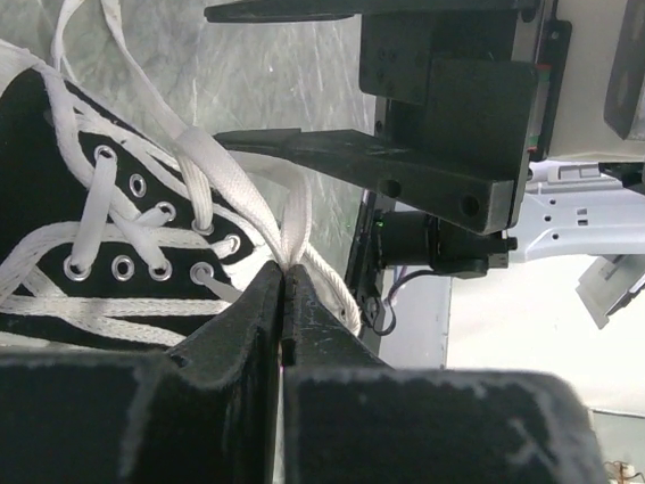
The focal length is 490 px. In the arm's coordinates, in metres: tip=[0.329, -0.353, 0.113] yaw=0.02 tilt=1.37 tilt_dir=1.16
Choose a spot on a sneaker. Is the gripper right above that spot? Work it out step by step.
Sneaker: pixel (27, 232)
Going straight down, the gripper lands at: (153, 276)
Offset right in the image ~ -0.041 m
Offset up in the image ~ 0.009 m
Image right, in the arm's axes = (cos(yaw), sin(yaw)) = (cos(0.02), sin(0.02)) = (1.000, 0.020)
Image up, in the arm's axes = (-sin(yaw), cos(yaw)) = (-0.020, 1.000)
Move = offset right * image right + offset up * image up = -0.041 * (1.000, 0.020) + 0.009 * (-0.020, 1.000) = (-0.041, 0.008) m
Target = tip + move = (0.329, -0.353) + (-0.041, 0.008) = (0.288, -0.345) m
Length of the move = sqrt((-0.041)**2 + 0.008**2) = 0.042 m
Lined up (within 0.02 m)? 0.042 >= 0.02, so no
